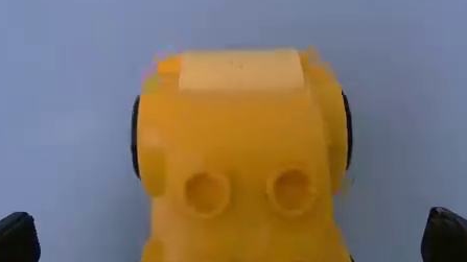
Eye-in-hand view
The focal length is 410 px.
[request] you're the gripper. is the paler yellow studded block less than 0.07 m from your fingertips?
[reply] Yes
